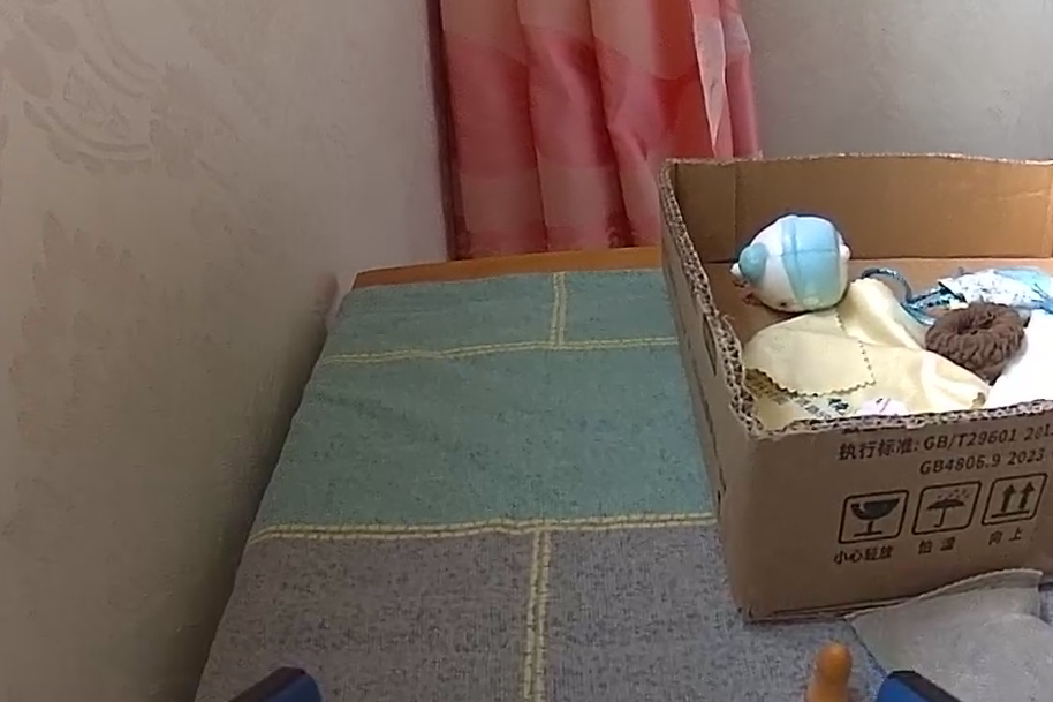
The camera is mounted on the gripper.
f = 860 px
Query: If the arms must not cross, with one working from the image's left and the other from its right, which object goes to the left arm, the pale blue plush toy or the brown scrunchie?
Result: the pale blue plush toy
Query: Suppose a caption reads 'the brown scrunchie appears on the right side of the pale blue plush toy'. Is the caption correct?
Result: yes
